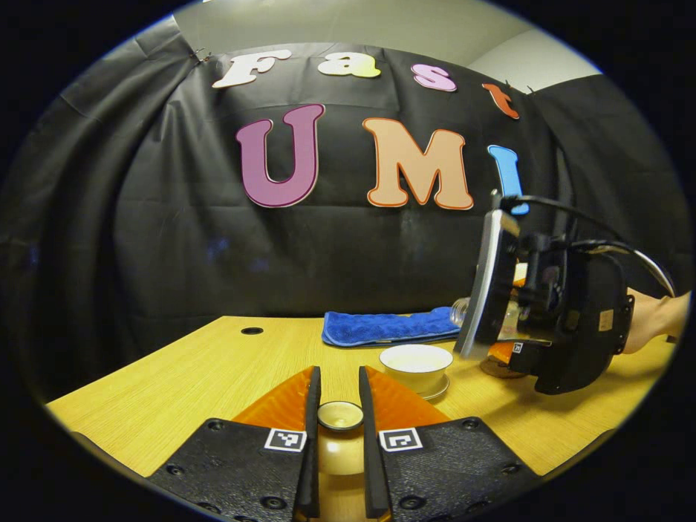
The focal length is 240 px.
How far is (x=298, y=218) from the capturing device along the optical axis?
24.55 inches

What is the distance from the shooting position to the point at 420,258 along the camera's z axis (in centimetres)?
65.1

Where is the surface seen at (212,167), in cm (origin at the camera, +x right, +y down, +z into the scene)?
(-41.3, -33.1, 59.5)

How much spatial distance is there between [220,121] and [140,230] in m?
0.479

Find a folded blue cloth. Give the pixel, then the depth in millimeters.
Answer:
(385, 327), 431 millimeters

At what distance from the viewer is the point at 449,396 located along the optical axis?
0.226 m

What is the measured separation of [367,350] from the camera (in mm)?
404

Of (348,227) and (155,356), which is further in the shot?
(348,227)

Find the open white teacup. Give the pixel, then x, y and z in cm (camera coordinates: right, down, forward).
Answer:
[416, 364], at (7.8, 13.2, 23.8)

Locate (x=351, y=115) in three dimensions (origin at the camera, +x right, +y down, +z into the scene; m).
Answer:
(0.016, -0.511, 0.607)

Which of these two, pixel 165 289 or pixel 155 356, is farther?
pixel 165 289

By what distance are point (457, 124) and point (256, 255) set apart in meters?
0.824

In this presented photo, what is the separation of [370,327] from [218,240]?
1.646 feet

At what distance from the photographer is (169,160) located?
53.3 cm

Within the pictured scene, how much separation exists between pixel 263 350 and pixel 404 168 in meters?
0.624

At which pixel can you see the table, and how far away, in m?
(199, 379), 0.249 m

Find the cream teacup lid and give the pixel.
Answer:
(340,417)

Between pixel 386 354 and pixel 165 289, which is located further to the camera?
pixel 165 289

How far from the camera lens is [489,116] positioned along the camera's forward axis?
64.7 centimetres

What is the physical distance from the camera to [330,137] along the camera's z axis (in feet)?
1.989

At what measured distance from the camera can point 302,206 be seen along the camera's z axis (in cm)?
62.1
